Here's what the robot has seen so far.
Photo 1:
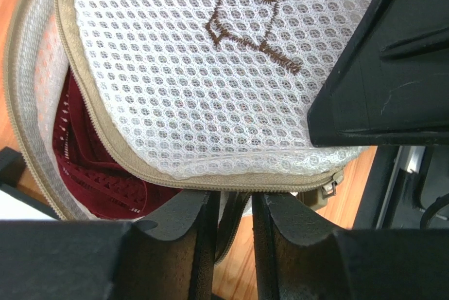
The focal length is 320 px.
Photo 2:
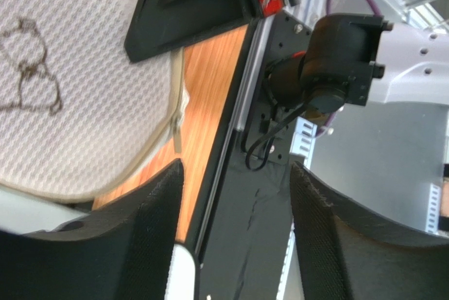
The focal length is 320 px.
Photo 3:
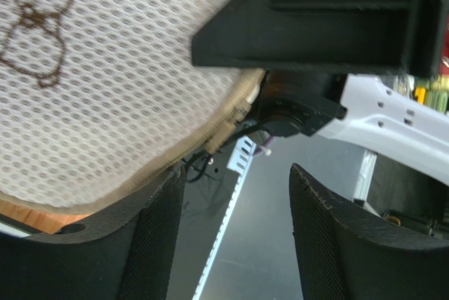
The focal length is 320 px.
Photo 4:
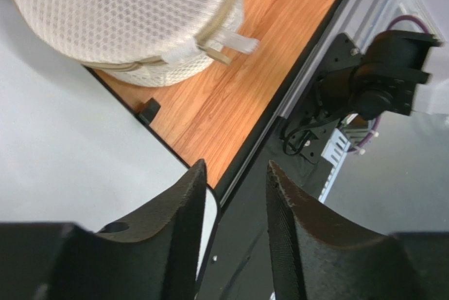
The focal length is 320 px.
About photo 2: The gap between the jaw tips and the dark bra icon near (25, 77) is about 149 millimeters.
